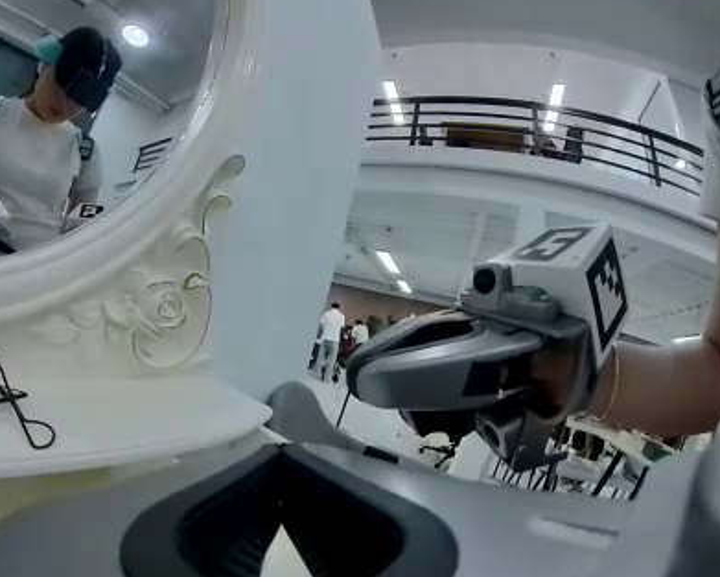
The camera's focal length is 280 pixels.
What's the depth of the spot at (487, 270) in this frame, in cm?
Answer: 19.8 centimetres
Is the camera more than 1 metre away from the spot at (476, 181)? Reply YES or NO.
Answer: YES
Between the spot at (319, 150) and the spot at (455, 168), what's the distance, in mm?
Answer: 2515 millimetres
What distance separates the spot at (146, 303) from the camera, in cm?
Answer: 24.3 centimetres
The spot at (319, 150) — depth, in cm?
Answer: 63.1 centimetres
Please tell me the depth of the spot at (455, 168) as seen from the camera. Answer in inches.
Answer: 108.0 inches
